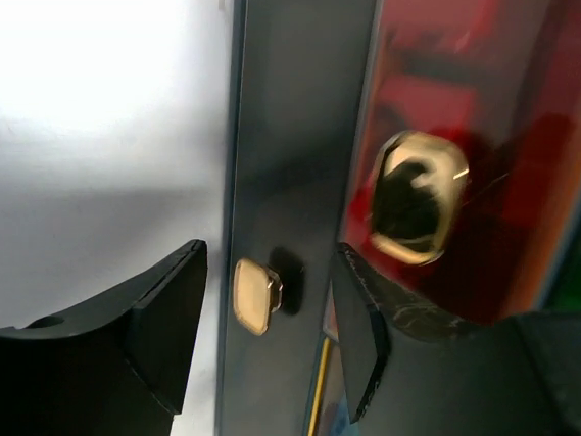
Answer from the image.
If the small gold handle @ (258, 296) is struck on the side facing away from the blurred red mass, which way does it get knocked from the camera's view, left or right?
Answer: Right.
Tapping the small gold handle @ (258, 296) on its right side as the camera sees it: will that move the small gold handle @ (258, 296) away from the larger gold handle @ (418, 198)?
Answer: Yes.
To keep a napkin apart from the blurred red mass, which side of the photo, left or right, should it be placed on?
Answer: Left.
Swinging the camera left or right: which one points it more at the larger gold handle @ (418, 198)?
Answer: Right.
